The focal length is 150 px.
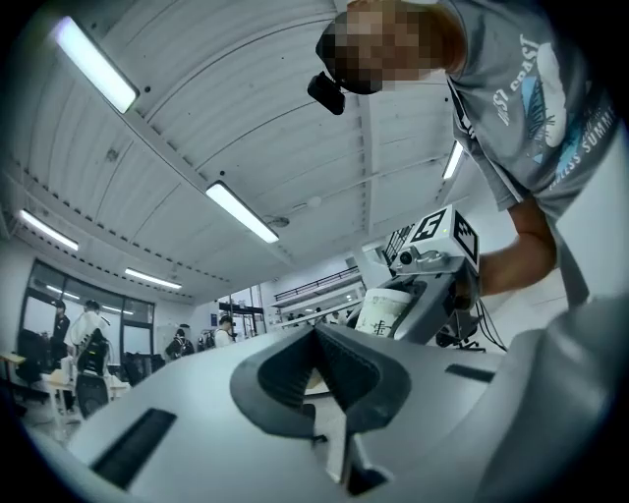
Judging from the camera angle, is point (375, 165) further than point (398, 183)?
No

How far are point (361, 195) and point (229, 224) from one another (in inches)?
90.60

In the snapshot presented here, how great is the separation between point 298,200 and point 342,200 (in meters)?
0.803

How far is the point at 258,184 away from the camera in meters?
1.764

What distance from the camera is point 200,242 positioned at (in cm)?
226.9

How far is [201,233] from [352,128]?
8.769 ft

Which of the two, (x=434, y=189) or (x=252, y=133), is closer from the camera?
(x=252, y=133)

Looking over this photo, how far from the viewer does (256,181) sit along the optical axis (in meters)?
1.714

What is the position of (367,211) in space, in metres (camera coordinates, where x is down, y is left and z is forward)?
(-0.787, -1.077, 2.860)

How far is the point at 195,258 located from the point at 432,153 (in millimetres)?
4974

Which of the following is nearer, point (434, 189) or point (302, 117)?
point (302, 117)

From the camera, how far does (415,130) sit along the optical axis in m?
1.505

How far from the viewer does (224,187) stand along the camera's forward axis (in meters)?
1.269

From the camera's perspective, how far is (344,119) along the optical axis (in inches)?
51.55

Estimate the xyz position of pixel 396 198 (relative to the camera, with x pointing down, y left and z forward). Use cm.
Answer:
(-109.5, -175.4, 282.1)

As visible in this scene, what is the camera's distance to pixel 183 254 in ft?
7.751

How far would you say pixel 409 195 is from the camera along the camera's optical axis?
2.809 meters

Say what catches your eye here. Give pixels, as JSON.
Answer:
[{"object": "cup", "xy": [382, 312]}]
